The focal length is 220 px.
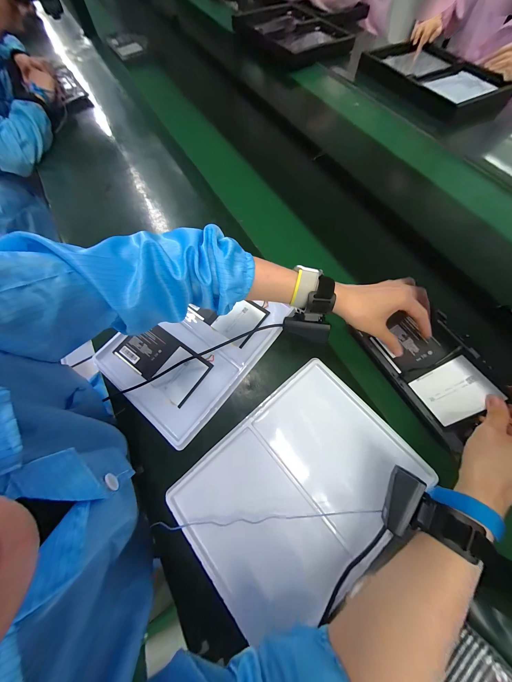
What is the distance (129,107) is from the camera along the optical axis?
2.576 feet

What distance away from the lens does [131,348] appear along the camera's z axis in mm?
417

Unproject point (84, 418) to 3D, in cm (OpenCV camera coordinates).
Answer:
(-20.1, 9.1, 25.8)

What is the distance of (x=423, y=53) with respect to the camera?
32.20 inches

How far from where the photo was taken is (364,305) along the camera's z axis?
0.29 metres

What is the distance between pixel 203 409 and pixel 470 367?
0.41m

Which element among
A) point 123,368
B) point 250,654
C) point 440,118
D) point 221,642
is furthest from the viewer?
point 440,118

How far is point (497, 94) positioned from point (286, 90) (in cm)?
72.1

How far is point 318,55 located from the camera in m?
0.85

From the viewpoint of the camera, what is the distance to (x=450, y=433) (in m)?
0.33

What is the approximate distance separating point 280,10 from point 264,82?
1.245 ft

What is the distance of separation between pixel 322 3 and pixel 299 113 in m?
0.56

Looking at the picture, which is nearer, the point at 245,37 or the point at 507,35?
the point at 507,35

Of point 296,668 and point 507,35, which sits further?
point 507,35

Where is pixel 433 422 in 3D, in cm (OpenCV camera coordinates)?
(27.0, 12.4, 33.5)

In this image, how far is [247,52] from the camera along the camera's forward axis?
0.91 metres

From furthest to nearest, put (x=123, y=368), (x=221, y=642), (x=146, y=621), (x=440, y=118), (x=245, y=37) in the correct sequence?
(x=245, y=37), (x=440, y=118), (x=123, y=368), (x=221, y=642), (x=146, y=621)

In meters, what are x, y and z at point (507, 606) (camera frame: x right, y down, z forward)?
(0.272, 0.287, 0.238)

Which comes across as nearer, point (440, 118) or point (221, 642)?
point (221, 642)

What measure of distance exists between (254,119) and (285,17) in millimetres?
765

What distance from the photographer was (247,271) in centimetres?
27.4

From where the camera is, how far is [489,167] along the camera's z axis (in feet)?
1.98

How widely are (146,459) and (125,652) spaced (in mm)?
194
